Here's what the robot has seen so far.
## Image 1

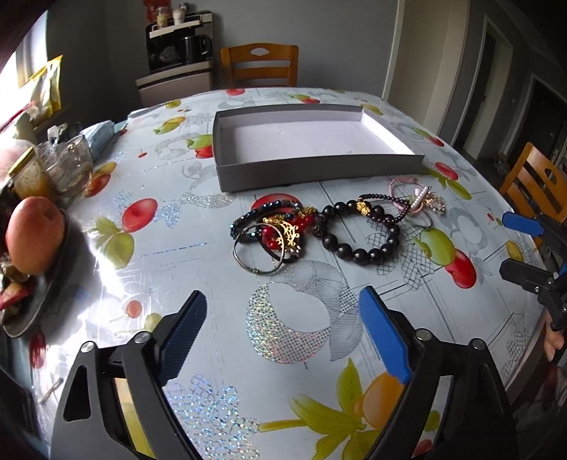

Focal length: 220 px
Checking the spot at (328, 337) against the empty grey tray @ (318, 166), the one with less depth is the spot at (328, 337).
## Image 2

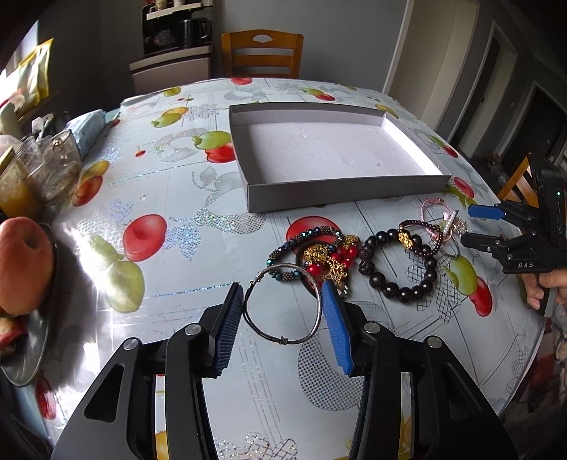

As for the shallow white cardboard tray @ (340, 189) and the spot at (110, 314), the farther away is the shallow white cardboard tray @ (340, 189).
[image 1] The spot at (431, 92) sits sixty-one inches from the camera.
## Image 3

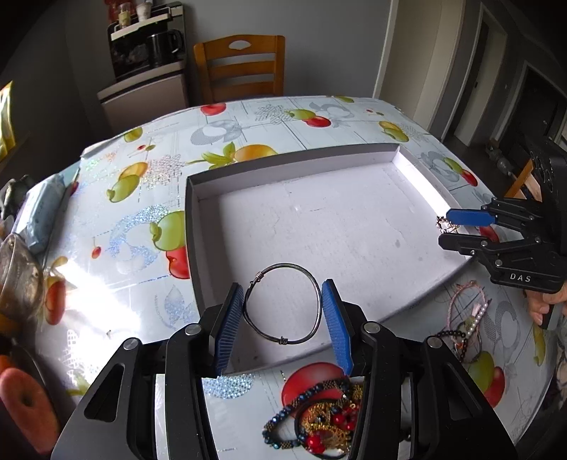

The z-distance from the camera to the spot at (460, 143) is eighty-four inches.
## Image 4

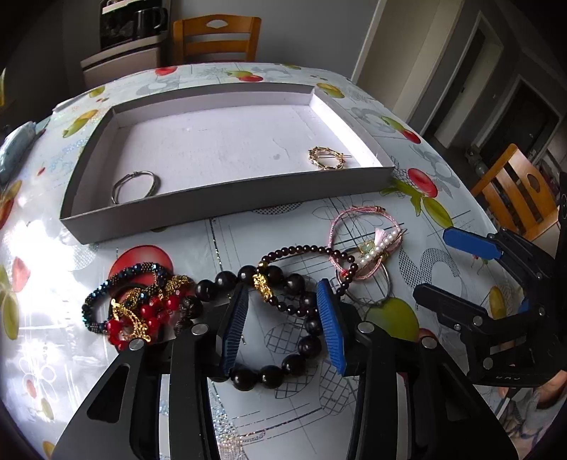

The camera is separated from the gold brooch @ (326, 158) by nine inches.
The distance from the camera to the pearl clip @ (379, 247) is six inches.
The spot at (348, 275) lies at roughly six inches from the camera.
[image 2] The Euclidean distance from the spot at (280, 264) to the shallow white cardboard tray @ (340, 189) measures four inches.
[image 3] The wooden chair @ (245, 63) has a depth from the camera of thirty-one inches.
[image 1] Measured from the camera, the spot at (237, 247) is eight inches away.
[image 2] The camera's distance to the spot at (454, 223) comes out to nine inches.
